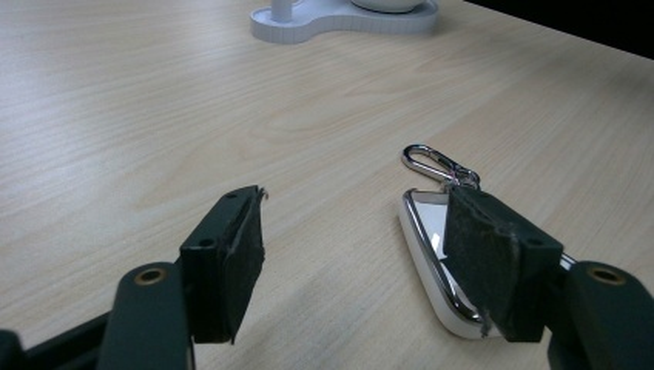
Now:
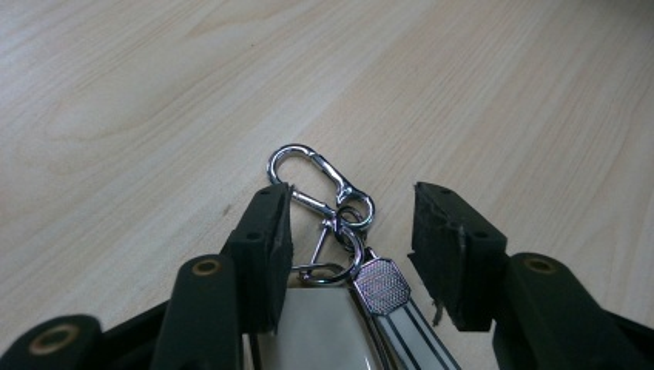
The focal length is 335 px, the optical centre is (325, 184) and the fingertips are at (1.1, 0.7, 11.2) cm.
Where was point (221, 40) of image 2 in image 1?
[364, 99]
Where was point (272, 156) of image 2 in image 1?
[405, 148]
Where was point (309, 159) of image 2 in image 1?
[429, 154]
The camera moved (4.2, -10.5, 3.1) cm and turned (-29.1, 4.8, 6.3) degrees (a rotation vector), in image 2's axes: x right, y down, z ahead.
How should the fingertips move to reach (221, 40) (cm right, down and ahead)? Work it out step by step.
Same point in image 1: (364, 99)
Lens distortion: small
Without the rotation = (364, 99) rotated by (29.1, -4.8, -6.3) degrees = (319, -134)
Parallax in y = -134 - 40 = -174 px
Pixels from centre = -134 - 184 = -318 px
Depth = (focal length · move down - pixels from centre · move ahead) / parallax = (335 · (-10.5) - (-318) · 3.1) / (-174) = (-3517.5 - (-985.8)) / (-174) = -2531.7 / (-174) = 14.5 cm
Right of the camera = (x - centre x) · depth / focal length = (221 - 325) · 14.5 / 335 = -4.5 cm
Down from the camera = (y - centre y) · depth / focal length = (40 - 184) · 14.5 / 335 = -6.2 cm
From the fingertips = (right, down, depth) - fingertips = (-4.5, -6.2, 14.5) - (1.1, 0.7, 11.2) = (-5.6, -6.9, 3.3) cm
Between the fingers? no
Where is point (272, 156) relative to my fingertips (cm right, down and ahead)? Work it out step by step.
Same point in image 1: (405, 148)
Lens distortion: small
Without the rotation = (405, 148) rotated by (29.1, -4.8, -6.3) degrees = (374, -59)
Parallax in y = -59 - 156 = -215 px
Pixels from centre = -59 - 184 = -243 px
Depth = (focal length · move down - pixels from centre · move ahead) / parallax = (335 · (-10.5) - (-243) · 3.1) / (-215) = (-3517.5 - (-753.3)) / (-215) = -2764.2 / (-215) = 12.9 cm
Right of the camera = (x - centre x) · depth / focal length = (272 - 325) · 12.9 / 335 = -2.0 cm
Down from the camera = (y - centre y) · depth / focal length = (156 - 184) · 12.9 / 335 = -1.1 cm
From the fingertips = (right, down, depth) - fingertips = (-2.0, -1.1, 12.9) - (1.1, 0.7, 11.2) = (-3.1, -1.8, 1.7) cm
Between the fingers? no
